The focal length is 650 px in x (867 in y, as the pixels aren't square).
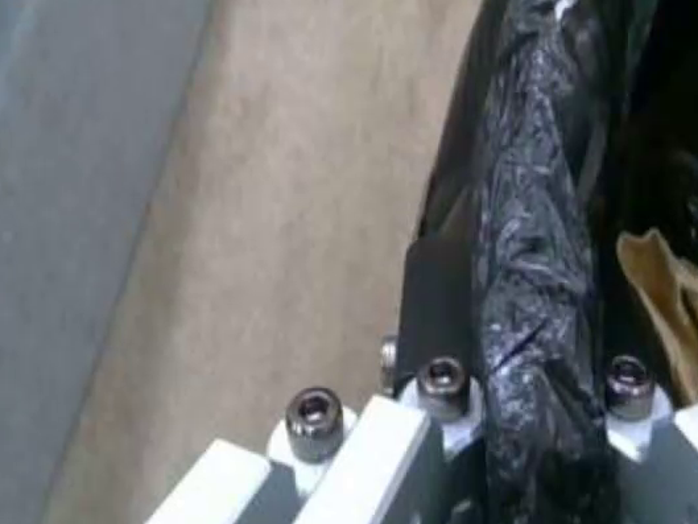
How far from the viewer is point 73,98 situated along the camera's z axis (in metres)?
0.470

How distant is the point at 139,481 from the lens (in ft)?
1.648

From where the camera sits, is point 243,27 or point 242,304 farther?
point 243,27

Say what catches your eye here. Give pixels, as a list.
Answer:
- trash bin [545, 131]

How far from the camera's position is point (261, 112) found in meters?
0.573

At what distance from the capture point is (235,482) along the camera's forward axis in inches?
3.41

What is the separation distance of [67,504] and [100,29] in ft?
0.859

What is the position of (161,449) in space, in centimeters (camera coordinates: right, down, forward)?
(-13.5, 10.3, 50.4)

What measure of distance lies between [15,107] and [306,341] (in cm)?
21.9

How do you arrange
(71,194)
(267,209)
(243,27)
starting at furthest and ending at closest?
1. (243,27)
2. (267,209)
3. (71,194)

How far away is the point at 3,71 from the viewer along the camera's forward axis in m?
0.413

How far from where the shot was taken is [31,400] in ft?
1.572

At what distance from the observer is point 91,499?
0.510 metres

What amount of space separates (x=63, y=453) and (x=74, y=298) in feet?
0.296

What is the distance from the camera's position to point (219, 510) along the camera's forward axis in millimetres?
82

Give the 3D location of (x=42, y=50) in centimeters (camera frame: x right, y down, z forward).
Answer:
(-19.3, -10.2, 43.8)

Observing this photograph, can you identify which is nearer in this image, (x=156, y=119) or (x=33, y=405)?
(x=33, y=405)

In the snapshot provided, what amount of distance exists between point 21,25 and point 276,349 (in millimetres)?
229
